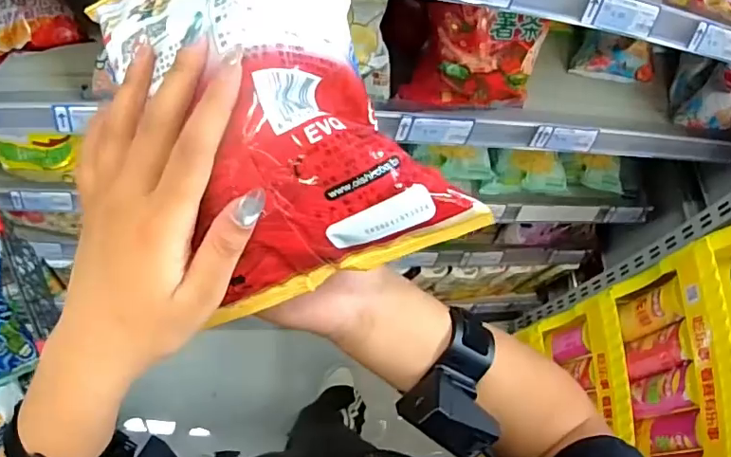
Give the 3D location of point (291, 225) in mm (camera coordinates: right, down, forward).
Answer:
(-33, -1, 261)

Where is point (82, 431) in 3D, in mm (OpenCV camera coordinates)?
(-140, 108, 262)

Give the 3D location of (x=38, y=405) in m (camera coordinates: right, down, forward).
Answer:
(-0.163, 0.095, 0.257)

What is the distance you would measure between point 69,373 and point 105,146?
0.112m

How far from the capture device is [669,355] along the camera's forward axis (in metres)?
0.850

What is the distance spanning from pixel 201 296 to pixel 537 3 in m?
0.399

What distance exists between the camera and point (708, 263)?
756mm

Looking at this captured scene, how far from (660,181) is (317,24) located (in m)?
1.094

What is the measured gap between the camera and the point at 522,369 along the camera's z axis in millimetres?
368

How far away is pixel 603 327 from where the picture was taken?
97.0 cm

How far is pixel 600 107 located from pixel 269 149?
667 mm

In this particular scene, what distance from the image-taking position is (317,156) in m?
0.247

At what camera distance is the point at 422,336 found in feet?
1.178

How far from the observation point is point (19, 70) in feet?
1.848

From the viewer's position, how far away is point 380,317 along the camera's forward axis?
1.139 ft

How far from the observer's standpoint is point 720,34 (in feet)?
1.807
